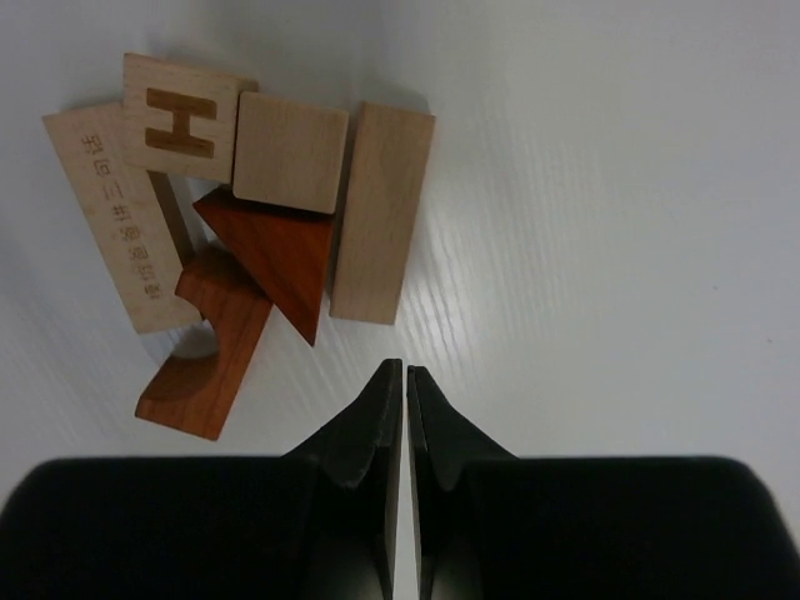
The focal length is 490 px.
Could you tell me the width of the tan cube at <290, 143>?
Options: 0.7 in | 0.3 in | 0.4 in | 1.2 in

1.2 in

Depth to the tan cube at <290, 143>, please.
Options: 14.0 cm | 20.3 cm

14.0 cm

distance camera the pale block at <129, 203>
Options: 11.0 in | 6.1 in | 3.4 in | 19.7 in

6.1 in

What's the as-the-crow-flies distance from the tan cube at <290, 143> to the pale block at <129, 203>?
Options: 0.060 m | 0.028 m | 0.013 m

0.060 m

